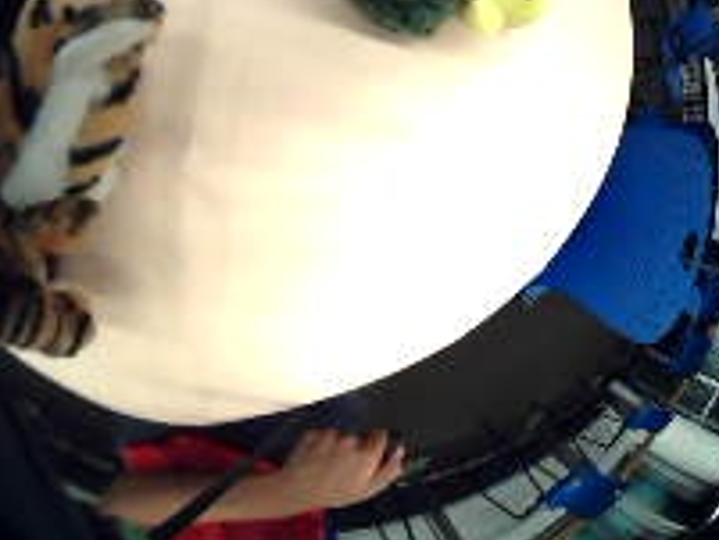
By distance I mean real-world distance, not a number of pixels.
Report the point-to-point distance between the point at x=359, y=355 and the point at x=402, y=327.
0.032 metres.
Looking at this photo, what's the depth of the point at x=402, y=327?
0.173 metres.
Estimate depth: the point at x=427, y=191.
0.149 metres.
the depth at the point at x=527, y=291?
0.509 metres.
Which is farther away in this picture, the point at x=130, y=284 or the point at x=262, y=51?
The point at x=130, y=284.
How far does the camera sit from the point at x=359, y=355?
0.172 metres.
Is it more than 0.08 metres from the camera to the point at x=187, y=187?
Yes.
